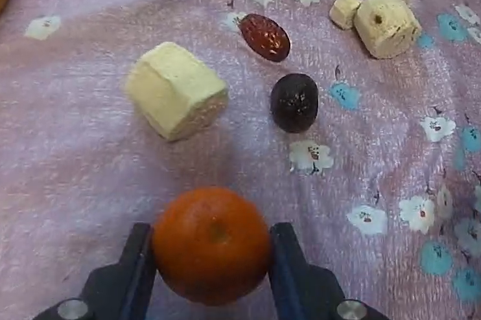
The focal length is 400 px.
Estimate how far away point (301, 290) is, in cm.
8.5
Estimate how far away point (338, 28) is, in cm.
21.9
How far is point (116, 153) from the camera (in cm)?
16.0
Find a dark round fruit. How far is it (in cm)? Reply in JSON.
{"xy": [293, 98], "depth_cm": 16.7}
